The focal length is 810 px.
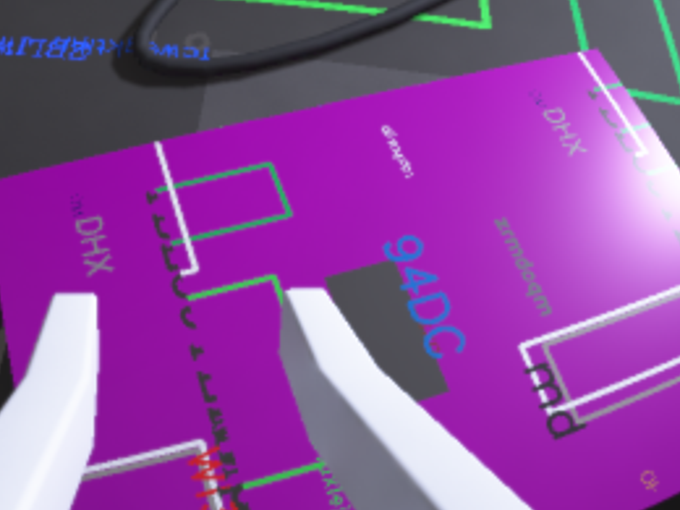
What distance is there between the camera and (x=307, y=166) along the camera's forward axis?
23.0cm

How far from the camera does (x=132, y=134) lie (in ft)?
0.83

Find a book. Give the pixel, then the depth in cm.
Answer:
[456, 289], 21.6 cm

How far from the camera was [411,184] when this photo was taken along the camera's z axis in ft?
0.76

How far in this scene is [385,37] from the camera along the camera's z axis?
288 mm

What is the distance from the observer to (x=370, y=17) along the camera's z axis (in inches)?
11.19

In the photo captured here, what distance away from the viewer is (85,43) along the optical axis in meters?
0.27
